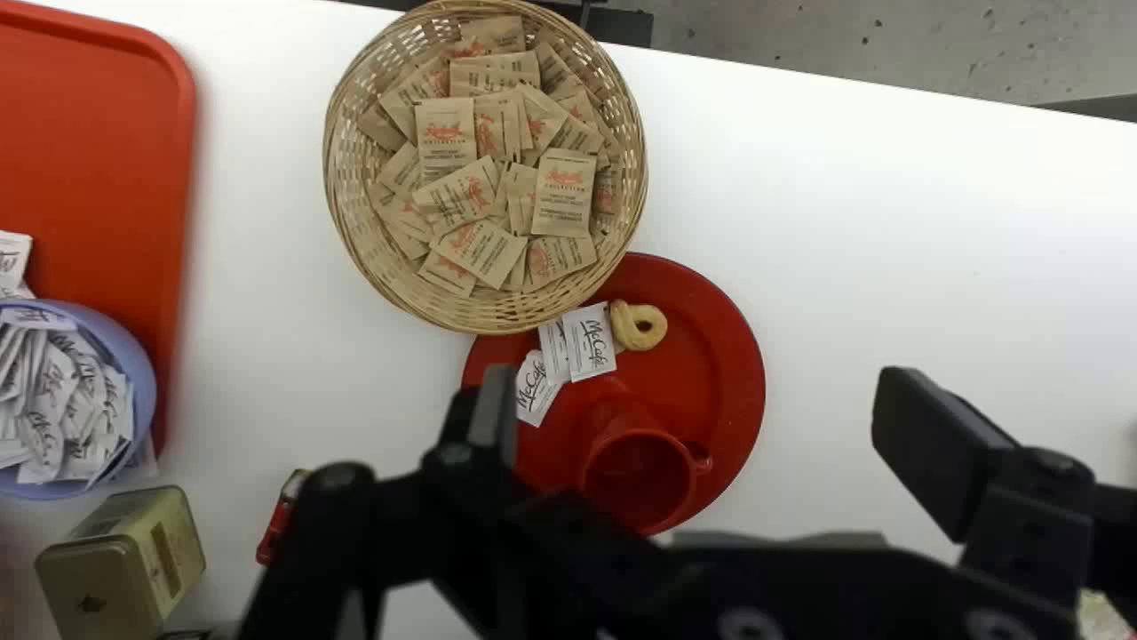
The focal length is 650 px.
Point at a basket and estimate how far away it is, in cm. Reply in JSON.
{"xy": [351, 226], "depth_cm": 42.6}
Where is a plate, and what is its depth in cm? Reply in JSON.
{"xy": [723, 356], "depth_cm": 52.9}
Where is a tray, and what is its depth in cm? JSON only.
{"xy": [98, 132], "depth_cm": 46.6}
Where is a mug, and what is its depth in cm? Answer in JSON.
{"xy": [640, 471], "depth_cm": 53.0}
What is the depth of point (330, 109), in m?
0.399
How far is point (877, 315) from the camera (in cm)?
55.2
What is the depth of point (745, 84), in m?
0.498
